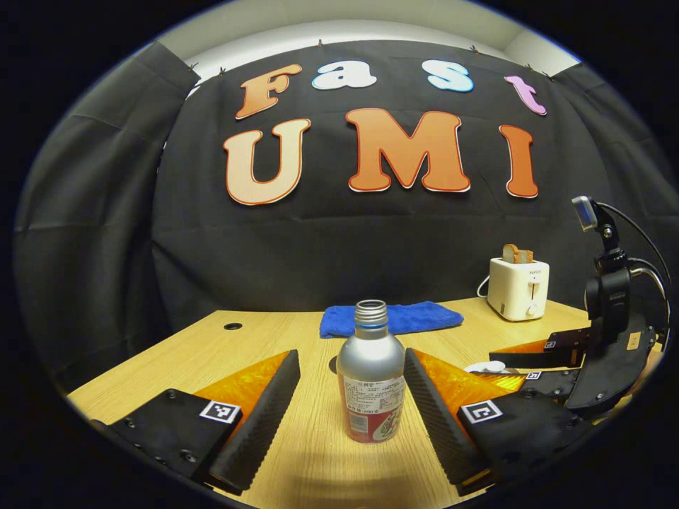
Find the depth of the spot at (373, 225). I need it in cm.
60.3 cm
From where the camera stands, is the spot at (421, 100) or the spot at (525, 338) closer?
The spot at (525, 338)
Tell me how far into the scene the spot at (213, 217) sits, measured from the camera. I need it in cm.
62.5 cm
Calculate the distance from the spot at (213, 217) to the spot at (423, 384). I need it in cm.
72.1 cm
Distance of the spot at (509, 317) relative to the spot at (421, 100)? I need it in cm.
78.7 cm
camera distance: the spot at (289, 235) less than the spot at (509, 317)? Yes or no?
No
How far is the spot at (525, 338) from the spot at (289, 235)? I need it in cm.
66.2 cm
